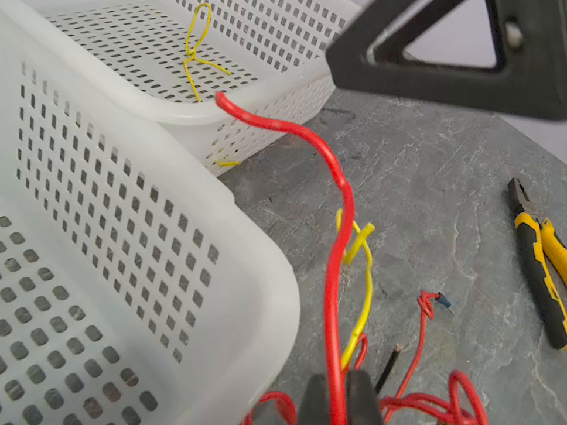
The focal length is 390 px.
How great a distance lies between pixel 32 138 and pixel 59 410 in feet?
0.460

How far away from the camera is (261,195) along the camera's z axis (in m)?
0.331

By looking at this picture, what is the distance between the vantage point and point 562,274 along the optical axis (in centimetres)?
33.0

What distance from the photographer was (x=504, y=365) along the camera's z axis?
0.273 metres

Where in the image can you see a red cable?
[332,265]

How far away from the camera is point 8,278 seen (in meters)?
0.249

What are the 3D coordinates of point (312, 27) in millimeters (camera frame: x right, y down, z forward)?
(31, -178, 388)

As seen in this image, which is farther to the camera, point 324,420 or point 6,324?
point 6,324

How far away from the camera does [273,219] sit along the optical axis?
1.042ft

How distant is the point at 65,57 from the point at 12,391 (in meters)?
0.155

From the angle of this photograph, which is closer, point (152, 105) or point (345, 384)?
point (345, 384)

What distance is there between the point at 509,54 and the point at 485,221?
30.1cm

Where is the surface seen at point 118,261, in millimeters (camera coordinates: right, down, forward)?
(-87, 24, 229)

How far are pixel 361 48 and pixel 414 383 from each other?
0.207m

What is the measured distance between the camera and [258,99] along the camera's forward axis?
227 millimetres

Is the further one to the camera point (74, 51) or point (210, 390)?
point (74, 51)

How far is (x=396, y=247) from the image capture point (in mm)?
322

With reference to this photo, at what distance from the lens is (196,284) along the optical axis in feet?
0.631
